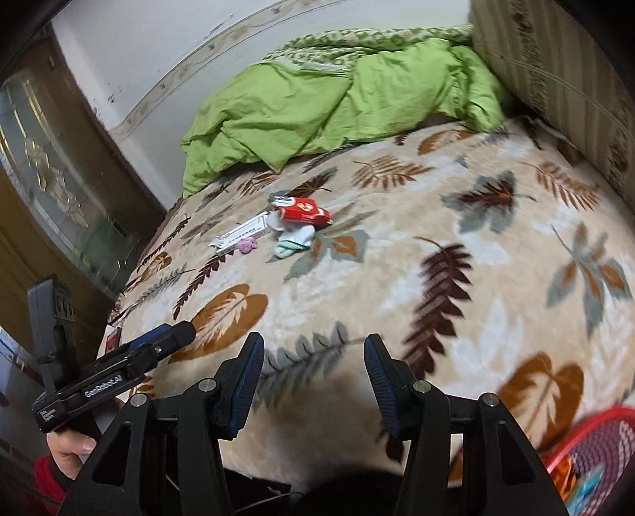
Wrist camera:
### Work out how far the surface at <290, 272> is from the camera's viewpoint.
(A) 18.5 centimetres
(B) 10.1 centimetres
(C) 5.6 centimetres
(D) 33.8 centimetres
D

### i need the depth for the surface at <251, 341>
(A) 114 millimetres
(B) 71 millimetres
A

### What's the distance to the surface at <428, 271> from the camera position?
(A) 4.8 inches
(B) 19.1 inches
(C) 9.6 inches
C

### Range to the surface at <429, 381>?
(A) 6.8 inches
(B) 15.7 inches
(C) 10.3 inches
A

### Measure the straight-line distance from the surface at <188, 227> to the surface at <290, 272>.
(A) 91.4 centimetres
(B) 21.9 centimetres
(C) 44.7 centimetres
C

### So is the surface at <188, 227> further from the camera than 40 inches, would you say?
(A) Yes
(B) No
B

